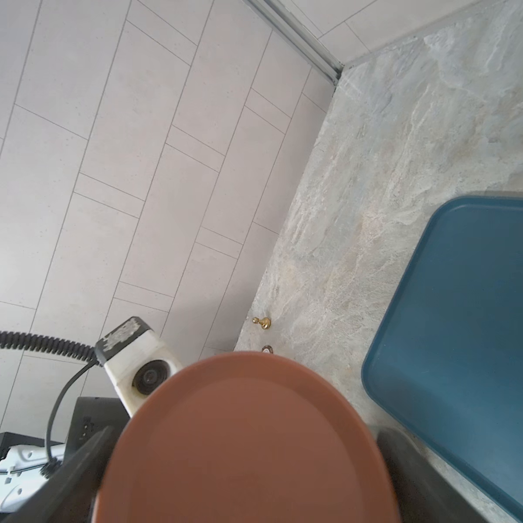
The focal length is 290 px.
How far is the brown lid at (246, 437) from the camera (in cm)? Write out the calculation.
Real size ≈ 7.1 cm
Endpoints: (120, 437), (372, 437)
Size in pixels = 372 − 120 = 252 px
Distance from the camera = focal length × real size / size in pixels = 290 × 7.1 / 252 = 8.2 cm
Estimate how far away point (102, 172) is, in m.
0.590
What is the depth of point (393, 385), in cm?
38.6
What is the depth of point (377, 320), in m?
0.433
